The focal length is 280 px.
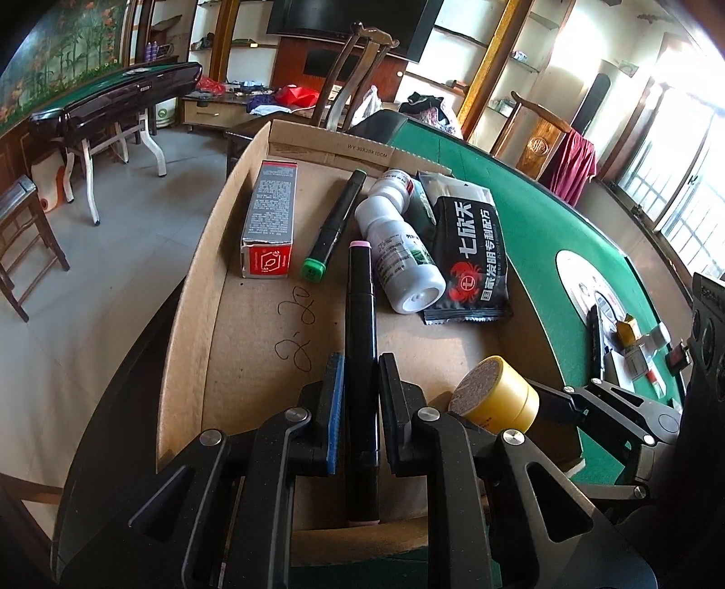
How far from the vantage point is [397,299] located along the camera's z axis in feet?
0.499

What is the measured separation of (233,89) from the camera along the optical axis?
1.717m

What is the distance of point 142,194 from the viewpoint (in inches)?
47.83

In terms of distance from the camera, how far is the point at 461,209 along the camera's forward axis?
7.18 inches

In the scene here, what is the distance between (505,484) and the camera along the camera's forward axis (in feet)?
0.172

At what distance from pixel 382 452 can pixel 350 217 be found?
0.158 metres

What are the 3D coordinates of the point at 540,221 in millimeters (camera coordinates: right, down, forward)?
(319, -132, 403)

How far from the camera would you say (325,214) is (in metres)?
0.204

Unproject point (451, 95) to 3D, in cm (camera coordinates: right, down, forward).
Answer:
(70.6, -154.7, 165.0)

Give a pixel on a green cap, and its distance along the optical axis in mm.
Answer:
[333, 226], 174 mm

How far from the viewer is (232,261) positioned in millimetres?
152

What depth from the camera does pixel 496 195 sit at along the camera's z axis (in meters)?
0.400

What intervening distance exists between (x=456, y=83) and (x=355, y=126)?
1890 millimetres

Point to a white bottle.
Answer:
[399, 253]

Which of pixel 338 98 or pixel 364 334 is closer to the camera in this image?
pixel 364 334

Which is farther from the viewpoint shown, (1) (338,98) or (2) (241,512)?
(1) (338,98)

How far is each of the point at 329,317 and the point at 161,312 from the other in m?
0.101

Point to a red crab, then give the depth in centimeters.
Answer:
(466,283), 17.1 centimeters

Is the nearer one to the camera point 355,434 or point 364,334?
point 355,434

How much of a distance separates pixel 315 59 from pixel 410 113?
94.4cm
